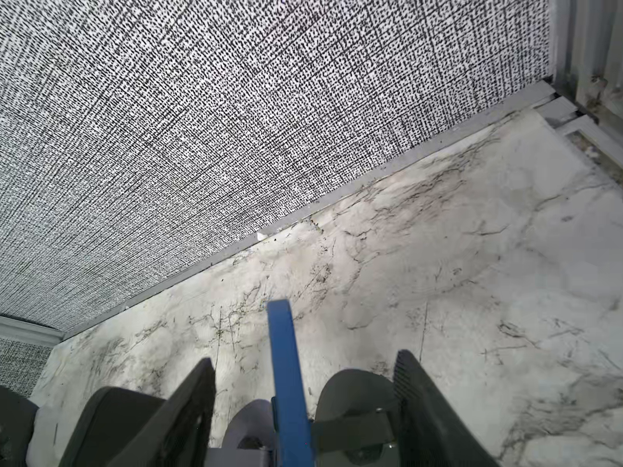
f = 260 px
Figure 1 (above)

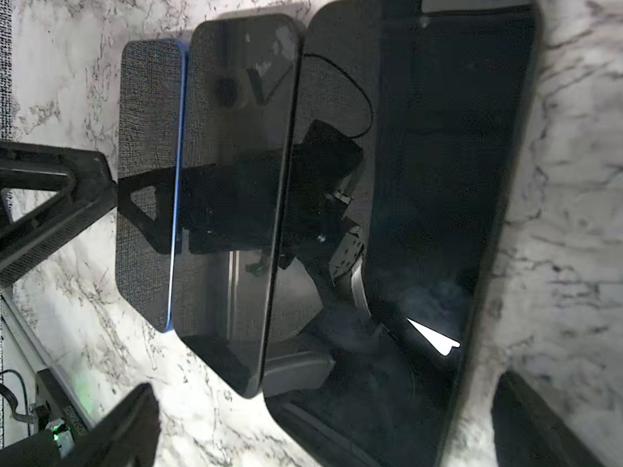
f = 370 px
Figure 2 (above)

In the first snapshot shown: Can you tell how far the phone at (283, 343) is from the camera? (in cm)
7.5
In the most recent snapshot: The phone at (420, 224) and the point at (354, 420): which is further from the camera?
point at (354, 420)
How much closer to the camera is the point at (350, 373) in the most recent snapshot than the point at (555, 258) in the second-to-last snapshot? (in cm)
6.8
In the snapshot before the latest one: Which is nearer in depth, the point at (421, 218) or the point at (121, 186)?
point at (421, 218)
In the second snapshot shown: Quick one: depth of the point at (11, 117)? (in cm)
42.6
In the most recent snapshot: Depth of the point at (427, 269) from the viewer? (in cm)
10.1
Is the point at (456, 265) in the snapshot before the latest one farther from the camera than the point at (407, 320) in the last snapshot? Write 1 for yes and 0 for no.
1
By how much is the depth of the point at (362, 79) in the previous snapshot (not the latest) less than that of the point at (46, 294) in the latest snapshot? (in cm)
11.1
